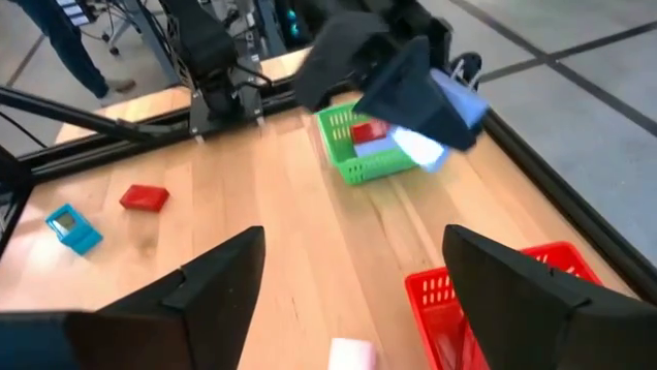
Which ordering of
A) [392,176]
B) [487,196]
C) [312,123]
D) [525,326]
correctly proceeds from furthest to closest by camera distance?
[312,123] → [392,176] → [487,196] → [525,326]

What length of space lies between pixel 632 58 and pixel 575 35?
0.344 metres

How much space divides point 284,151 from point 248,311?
0.438 meters

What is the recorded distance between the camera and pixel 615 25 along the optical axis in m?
2.010

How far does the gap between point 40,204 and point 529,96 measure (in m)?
1.989

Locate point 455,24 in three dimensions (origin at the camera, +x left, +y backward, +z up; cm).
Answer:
(-88.8, -233.3, 112.8)

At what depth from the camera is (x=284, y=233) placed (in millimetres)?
420

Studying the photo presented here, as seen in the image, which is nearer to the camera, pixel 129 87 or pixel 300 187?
pixel 300 187

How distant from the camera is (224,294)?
7.4cm

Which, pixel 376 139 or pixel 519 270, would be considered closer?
pixel 519 270

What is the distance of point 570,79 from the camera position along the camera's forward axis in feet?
5.805

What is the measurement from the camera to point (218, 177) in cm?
50.3

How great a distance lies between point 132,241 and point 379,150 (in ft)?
1.174

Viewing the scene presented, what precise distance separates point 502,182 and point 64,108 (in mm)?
625

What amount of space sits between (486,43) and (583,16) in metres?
0.669

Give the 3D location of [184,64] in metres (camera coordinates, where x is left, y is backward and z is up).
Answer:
(0.214, -0.492, 0.178)

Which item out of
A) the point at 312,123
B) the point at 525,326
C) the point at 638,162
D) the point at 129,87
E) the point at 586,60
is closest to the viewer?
the point at 525,326

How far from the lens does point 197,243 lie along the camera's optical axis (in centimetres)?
43.1

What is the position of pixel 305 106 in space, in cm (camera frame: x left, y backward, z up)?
(1.3, -18.0, 4.2)

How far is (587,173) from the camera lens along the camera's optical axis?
1.381m

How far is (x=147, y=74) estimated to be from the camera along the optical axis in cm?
258.3

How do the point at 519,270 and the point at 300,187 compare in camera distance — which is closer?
the point at 519,270

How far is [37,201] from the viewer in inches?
21.07
